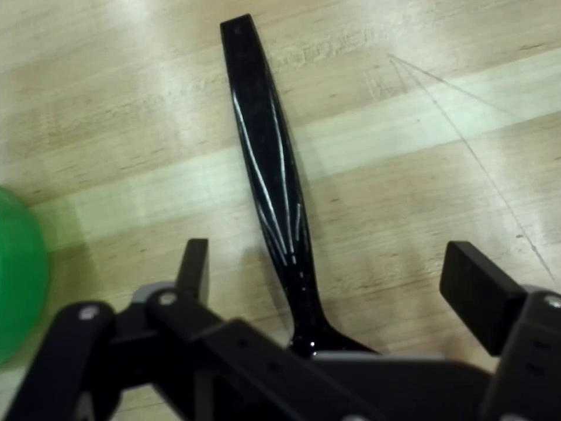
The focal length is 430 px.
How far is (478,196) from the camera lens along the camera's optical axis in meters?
0.191

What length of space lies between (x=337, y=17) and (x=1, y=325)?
0.201 metres

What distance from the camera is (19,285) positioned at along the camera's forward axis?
0.175 meters

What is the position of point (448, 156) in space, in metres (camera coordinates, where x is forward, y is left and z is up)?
(0.194, -0.073, 0.024)

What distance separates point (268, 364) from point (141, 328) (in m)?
0.041

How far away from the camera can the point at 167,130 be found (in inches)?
8.36

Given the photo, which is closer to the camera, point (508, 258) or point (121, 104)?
point (508, 258)

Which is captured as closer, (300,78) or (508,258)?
(508,258)

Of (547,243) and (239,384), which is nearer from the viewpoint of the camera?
(239,384)

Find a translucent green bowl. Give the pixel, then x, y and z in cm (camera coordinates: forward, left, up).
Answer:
(18, 251), at (17.8, 11.3, -1.8)

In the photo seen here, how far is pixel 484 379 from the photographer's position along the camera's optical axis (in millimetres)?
90

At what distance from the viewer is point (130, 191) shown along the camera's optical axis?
0.693 feet

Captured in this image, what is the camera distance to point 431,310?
7.39 inches

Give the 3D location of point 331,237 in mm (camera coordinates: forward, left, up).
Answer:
(196, -23, -12)

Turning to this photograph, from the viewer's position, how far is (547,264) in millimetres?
185

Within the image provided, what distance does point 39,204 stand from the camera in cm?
21.6

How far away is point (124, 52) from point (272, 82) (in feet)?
0.273

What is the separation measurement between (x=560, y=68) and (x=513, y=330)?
0.478 ft

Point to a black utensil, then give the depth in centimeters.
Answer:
(272, 158), 18.5 centimeters
